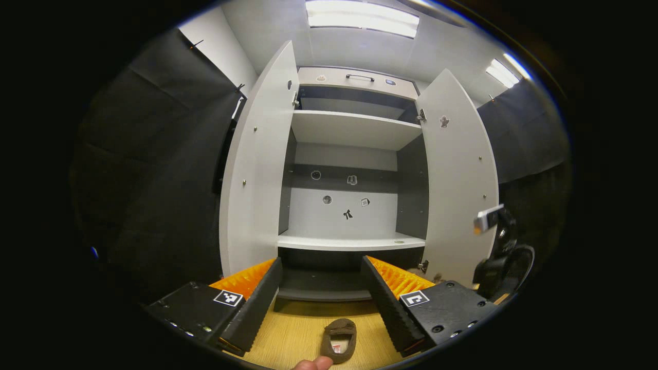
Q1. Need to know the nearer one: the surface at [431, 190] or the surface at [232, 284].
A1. The surface at [232, 284] is closer.

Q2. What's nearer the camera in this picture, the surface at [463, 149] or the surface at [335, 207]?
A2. The surface at [463, 149].

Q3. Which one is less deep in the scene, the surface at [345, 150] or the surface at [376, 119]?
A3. The surface at [376, 119] is in front.

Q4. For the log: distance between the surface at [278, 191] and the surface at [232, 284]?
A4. Straight line: 35 cm.

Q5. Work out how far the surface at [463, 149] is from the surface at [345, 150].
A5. Roughly 49 cm in a straight line.

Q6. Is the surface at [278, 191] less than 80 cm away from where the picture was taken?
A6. yes

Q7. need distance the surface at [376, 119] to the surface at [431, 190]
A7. Approximately 32 cm.

